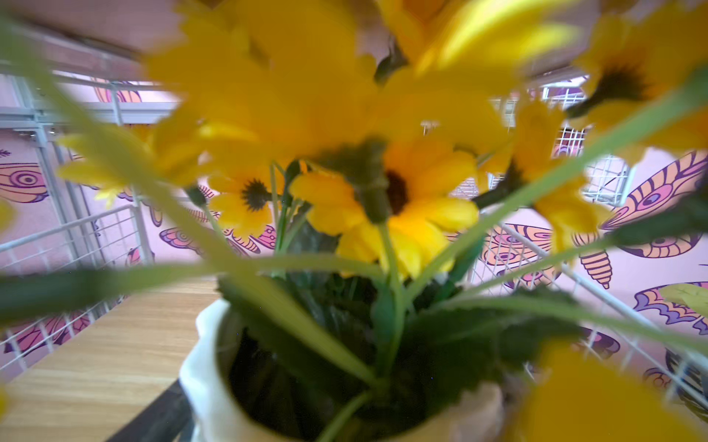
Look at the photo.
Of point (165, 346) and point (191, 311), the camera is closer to point (165, 346).
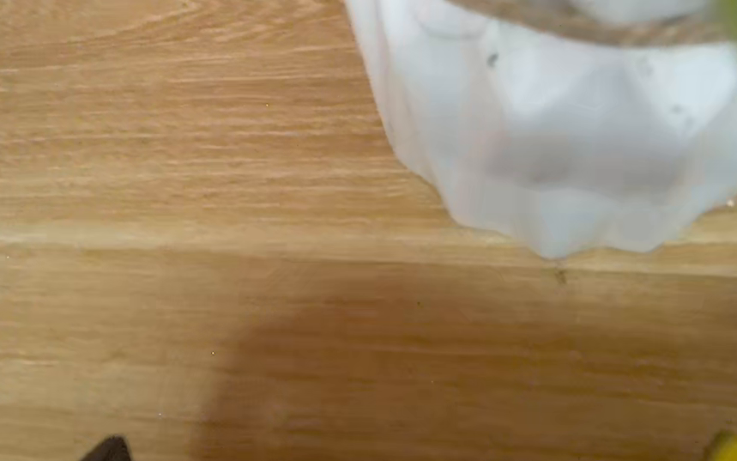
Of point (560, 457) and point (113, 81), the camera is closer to point (560, 457).
